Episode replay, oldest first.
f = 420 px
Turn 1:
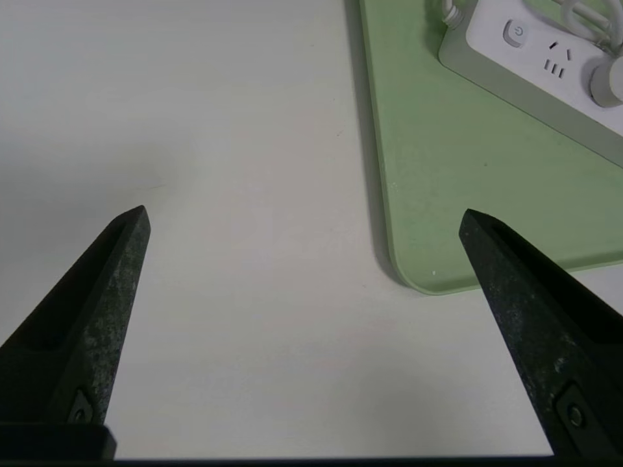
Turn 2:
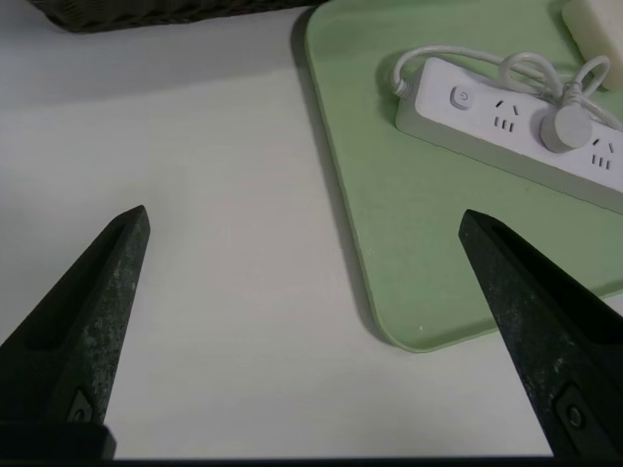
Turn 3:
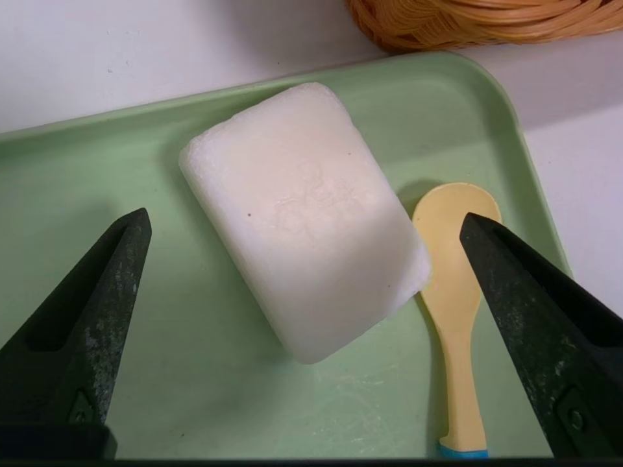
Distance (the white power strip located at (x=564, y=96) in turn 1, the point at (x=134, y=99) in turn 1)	11 inches.
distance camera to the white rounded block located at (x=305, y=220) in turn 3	5 inches.
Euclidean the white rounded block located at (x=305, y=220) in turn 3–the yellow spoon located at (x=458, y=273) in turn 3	3 inches.
